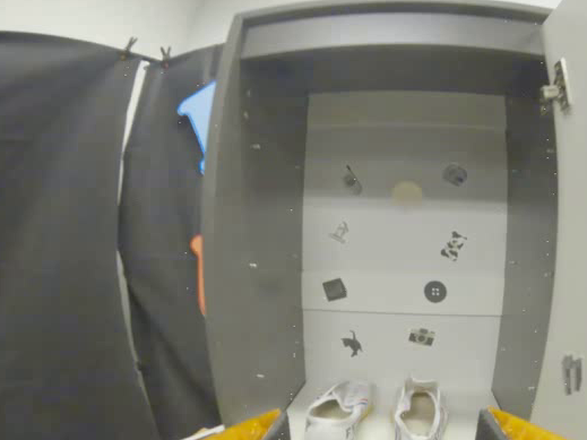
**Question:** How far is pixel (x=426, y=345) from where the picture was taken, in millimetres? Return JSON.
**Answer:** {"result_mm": 552}

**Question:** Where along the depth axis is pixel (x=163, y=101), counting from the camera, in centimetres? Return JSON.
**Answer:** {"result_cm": 116.0}

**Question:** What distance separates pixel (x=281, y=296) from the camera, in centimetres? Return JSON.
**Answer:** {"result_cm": 54.4}

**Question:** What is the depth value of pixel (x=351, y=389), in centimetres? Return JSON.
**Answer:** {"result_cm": 48.4}

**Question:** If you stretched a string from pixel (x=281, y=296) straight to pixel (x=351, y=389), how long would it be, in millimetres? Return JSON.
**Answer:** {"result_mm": 194}

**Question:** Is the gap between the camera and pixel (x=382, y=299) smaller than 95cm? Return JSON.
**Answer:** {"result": true}

